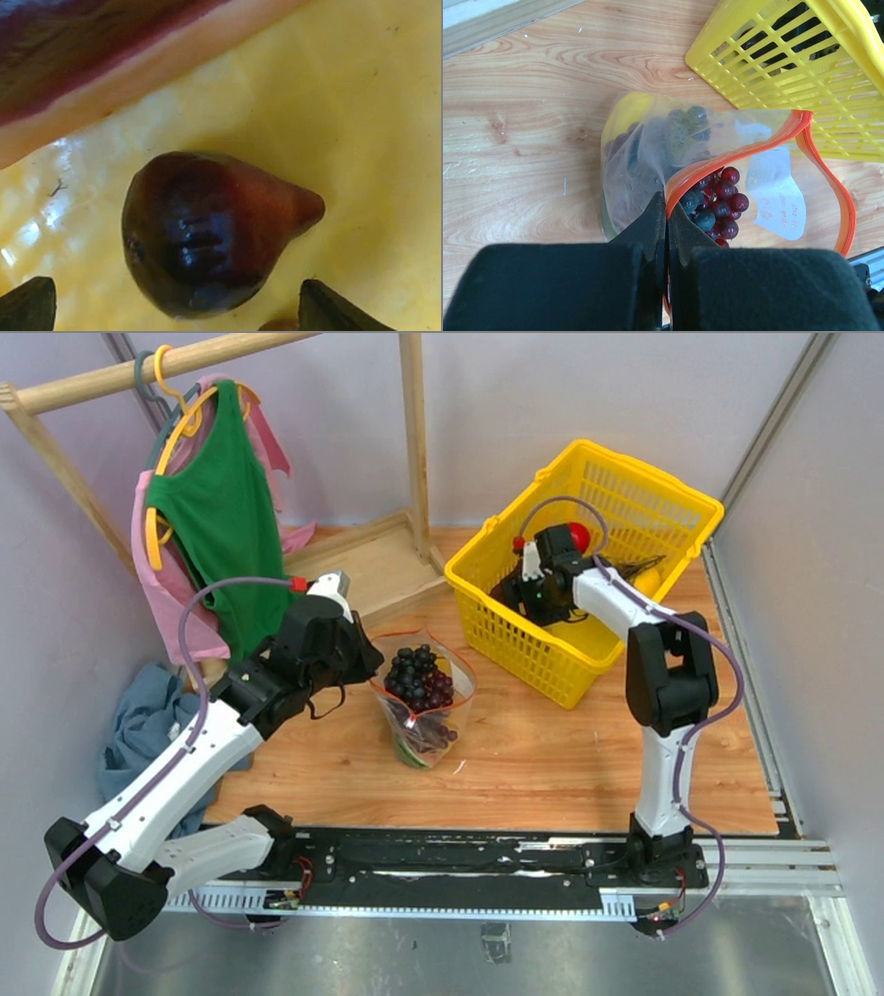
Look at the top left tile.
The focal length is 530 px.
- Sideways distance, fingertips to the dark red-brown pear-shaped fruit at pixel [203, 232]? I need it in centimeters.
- Right: 0.8 centimeters
